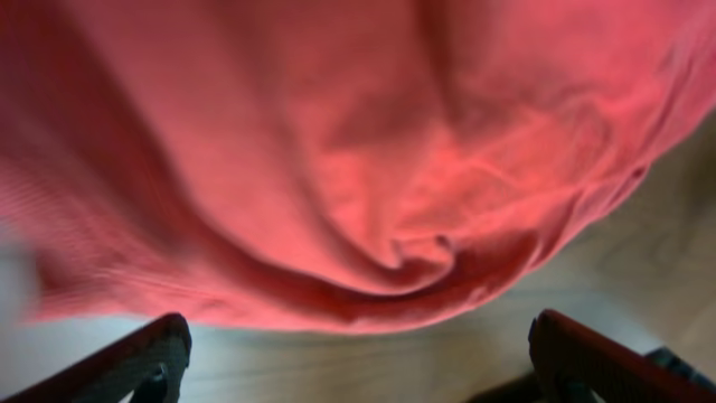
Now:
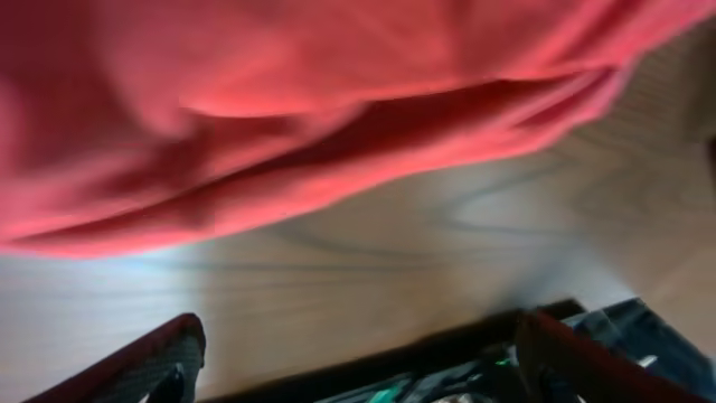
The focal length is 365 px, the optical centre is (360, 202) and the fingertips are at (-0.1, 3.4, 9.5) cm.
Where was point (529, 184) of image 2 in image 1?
[564, 253]
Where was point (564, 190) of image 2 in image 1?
[592, 256]
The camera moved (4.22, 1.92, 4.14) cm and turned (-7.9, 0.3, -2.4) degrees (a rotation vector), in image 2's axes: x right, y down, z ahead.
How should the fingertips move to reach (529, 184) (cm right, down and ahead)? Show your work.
Same point in image 1: (564, 253)
Lens distortion: small
Without the rotation = (564, 253) rotated by (7.9, -0.3, 2.4) degrees = (558, 211)
Parallax in x = 558 − 529 = 29 px
Pixels from centre = 558 − 360 = 198 px
Depth = (focal length × move right − pixels from centre × move ahead) ÷ parallax = (365 × 4.22 − 198 × 4.14) ÷ 29 = (1540.3 − 819.72) ÷ 29 = 720.58 ÷ 29 = 24.8 cm
Right of the camera = (x − centre x) × depth ÷ focal length = (529 − 360) × 24.8 ÷ 365 = 11.5 cm
Down from the camera = (y − centre y) × depth ÷ focal length = (184 − 202) × 24.8 ÷ 365 = -1.2 cm
From the fingertips = (right, down, depth) − fingertips = (11.5, -1.2, 24.8) − (-0.1, 3.4, 9.5) = (11.6, -4.6, 15.3) cm
Between the fingers? no
